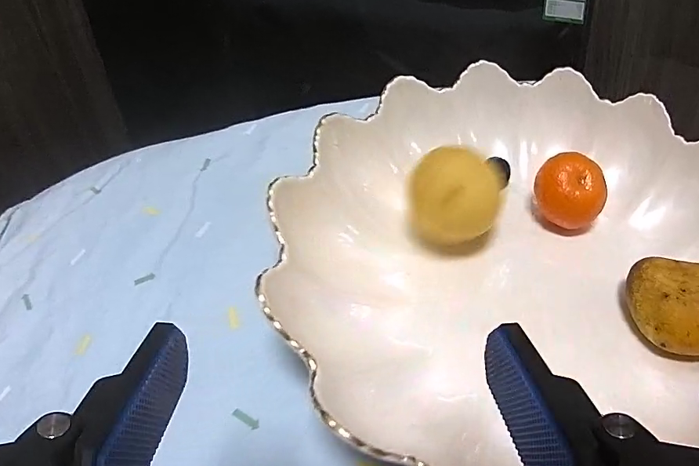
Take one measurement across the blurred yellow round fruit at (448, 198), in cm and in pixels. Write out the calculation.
Real size ≈ 5.3 cm
Edges: (407, 198), (502, 198)
Size in pixels = 502 − 407 = 95 px
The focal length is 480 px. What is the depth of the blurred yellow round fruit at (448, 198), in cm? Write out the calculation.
Distance from the camera = focal length × real size / size in pixels = 480 × 5.3 / 95 = 26.8 cm
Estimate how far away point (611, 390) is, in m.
0.199
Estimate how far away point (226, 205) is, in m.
0.337
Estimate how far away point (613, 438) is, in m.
0.067
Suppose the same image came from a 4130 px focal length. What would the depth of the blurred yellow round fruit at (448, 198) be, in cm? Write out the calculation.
Distance from the camera = focal length × real size / size in pixels = 4130 × 5.3 / 95 = 230.4 cm
